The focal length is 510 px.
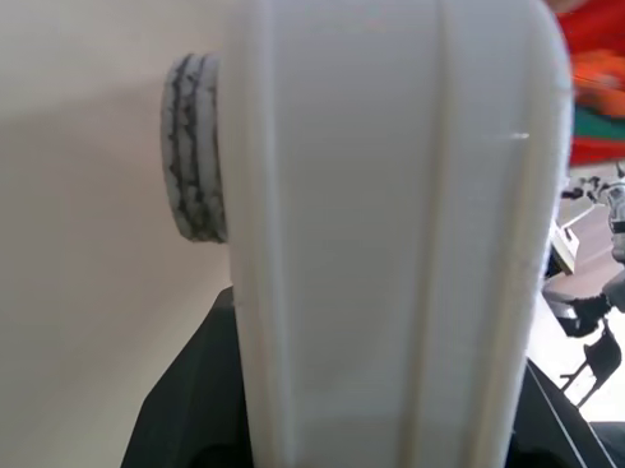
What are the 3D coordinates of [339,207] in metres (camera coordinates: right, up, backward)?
(0.003, 0.003, -0.055)

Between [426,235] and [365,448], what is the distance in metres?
0.025

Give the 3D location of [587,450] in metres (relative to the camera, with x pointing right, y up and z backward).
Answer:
(0.034, -0.027, -0.060)

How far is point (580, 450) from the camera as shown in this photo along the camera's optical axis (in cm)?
6.0

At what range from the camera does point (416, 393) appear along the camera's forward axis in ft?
0.181

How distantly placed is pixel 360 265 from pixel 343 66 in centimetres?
2.2

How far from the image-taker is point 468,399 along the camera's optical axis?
0.056 meters

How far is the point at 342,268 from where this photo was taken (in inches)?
2.16

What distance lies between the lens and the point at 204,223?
0.063 m

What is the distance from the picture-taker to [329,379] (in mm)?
55

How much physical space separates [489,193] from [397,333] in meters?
0.018

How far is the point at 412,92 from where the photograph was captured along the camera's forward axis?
5.5 centimetres

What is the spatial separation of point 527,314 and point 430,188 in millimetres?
18

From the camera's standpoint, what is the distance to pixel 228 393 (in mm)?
63

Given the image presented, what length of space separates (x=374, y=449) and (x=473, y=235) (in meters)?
0.026

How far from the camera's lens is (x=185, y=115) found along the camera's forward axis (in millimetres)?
62

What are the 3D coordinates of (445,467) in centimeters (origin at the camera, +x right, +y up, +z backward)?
(1.5, -2.7, -5.6)
